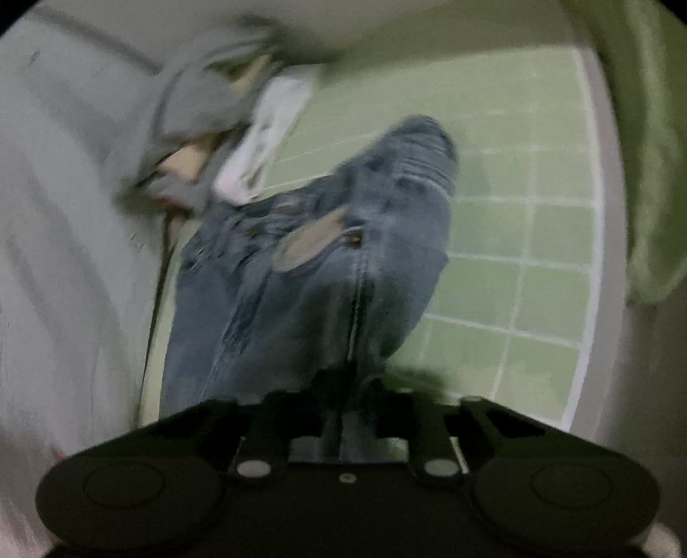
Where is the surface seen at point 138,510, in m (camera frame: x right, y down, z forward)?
(-0.035, 0.036, 0.036)

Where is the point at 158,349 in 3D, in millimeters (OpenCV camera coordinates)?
(-357, 98, 528)

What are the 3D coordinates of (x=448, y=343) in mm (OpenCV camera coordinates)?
(56, 25, 171)

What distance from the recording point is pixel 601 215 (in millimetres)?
127

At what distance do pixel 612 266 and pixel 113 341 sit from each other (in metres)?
0.698

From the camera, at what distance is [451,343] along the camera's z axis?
17.1cm

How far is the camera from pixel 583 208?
5.32 inches

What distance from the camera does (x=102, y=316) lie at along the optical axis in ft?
1.544

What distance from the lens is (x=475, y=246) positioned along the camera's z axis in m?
0.176

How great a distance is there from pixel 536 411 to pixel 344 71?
1.395 ft

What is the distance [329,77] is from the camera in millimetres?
370

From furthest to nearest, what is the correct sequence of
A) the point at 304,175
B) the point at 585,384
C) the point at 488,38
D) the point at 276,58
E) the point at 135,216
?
the point at 135,216, the point at 276,58, the point at 304,175, the point at 488,38, the point at 585,384

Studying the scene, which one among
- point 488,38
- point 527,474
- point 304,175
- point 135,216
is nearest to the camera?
point 527,474

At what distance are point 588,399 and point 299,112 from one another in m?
0.449

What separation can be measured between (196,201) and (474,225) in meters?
0.355

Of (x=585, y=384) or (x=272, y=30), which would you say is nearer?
(x=585, y=384)

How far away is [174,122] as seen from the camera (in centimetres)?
29.4

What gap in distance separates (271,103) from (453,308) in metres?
0.376

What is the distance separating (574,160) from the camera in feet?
0.466

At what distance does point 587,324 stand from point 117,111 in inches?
28.92

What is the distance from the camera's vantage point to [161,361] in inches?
19.75

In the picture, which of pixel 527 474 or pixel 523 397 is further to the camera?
pixel 523 397

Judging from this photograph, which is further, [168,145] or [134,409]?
[134,409]
